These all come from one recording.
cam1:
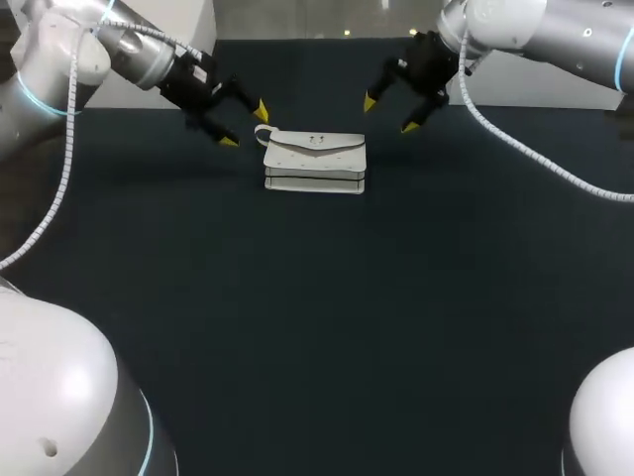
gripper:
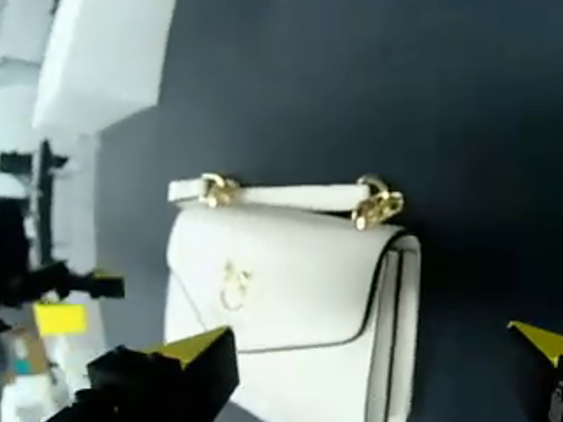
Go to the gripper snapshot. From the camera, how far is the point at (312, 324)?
The point at (312, 324) sits about 189 millimeters away.
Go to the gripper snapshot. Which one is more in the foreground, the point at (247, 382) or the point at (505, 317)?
The point at (505, 317), it seems.
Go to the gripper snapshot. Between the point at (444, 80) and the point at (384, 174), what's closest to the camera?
the point at (444, 80)
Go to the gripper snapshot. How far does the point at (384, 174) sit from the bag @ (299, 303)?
They're about 95 millimeters apart.
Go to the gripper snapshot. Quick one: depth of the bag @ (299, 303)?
Estimated at 195 millimeters.
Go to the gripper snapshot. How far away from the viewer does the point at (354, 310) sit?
It's 171 millimeters away.
